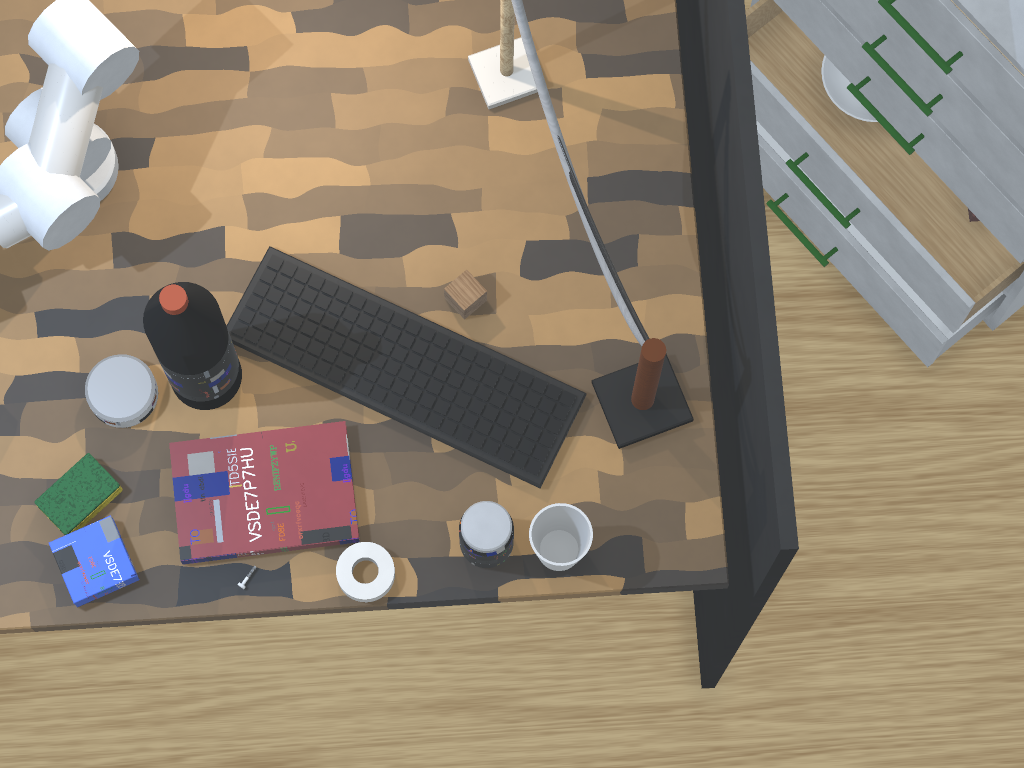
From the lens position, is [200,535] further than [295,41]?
No

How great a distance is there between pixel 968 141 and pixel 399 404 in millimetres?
970

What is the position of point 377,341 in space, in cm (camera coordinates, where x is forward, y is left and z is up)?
(288.9, 16.4, 5.2)

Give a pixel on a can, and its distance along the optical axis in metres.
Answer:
[121, 391], 2.851 metres

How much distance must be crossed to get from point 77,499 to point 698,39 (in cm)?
100.3

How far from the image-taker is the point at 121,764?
355.4 cm

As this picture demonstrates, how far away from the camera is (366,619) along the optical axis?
3.616 m

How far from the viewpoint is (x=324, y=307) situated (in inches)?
114.19

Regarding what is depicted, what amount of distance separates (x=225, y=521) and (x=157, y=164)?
0.474 meters

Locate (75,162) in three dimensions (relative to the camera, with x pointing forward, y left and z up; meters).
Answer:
(2.721, 0.502, 0.255)

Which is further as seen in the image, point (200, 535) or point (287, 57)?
point (287, 57)

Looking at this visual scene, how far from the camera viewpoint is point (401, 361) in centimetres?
288.2

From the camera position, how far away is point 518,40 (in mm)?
3001

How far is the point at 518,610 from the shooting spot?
11.883 ft

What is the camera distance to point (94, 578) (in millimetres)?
2796

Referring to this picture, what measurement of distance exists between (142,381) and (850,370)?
131.4 cm

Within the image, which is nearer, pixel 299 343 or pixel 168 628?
pixel 299 343

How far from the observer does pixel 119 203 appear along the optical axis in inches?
116.28
